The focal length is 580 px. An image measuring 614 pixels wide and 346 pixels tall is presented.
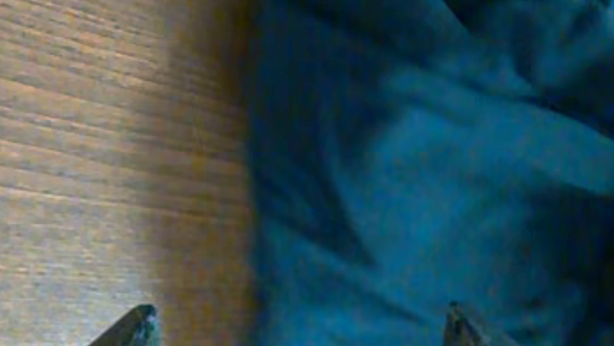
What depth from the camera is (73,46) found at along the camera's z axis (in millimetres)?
185

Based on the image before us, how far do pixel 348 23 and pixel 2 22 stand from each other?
0.117 m

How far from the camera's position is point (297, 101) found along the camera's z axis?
0.215 metres

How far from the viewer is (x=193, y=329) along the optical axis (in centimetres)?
21.7

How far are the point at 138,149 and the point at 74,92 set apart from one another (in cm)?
2.9

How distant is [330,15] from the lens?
8.43 inches

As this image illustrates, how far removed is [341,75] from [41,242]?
0.385ft

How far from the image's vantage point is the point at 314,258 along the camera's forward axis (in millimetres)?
225

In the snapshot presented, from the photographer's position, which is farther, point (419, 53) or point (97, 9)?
point (419, 53)

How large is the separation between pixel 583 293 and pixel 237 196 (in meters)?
0.162

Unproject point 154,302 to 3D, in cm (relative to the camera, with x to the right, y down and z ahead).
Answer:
(-5.4, 4.6, 20.7)

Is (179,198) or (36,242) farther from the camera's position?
(179,198)

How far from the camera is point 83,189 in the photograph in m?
0.190

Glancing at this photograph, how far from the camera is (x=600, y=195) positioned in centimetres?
25.1

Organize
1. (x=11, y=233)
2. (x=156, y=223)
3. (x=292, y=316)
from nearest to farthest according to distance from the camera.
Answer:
1. (x=11, y=233)
2. (x=156, y=223)
3. (x=292, y=316)

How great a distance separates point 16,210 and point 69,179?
1.8 cm

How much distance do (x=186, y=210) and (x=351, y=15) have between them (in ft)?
0.314

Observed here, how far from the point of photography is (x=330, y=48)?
0.702 ft

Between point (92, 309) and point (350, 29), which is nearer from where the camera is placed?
point (92, 309)

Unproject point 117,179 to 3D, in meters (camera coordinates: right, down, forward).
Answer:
(-0.065, 0.002, 0.197)

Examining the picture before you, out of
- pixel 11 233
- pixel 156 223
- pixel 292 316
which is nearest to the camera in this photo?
pixel 11 233

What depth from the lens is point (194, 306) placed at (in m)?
0.217

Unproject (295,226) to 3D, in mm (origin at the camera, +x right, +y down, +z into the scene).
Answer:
(-5, 20, 223)
